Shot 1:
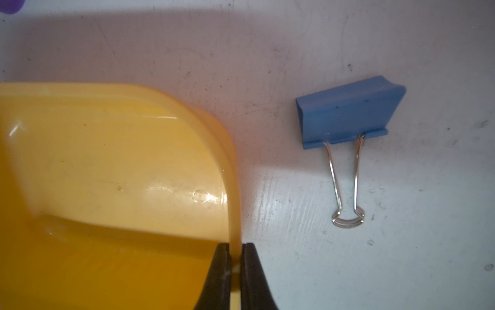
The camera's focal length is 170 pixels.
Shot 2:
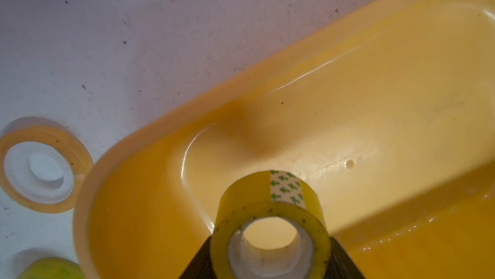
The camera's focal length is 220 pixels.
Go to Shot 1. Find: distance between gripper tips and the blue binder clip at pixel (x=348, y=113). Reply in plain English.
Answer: The fingertips are 9 cm from the blue binder clip at pixel (x=348, y=113).
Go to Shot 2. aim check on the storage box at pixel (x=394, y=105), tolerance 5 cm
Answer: no
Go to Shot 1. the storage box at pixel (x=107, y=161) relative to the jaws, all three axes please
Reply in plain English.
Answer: Should be 12 cm left, 1 cm up and 7 cm forward.
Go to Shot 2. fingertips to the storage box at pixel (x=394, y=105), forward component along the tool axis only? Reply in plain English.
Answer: Roughly 6 cm ahead of the tips.
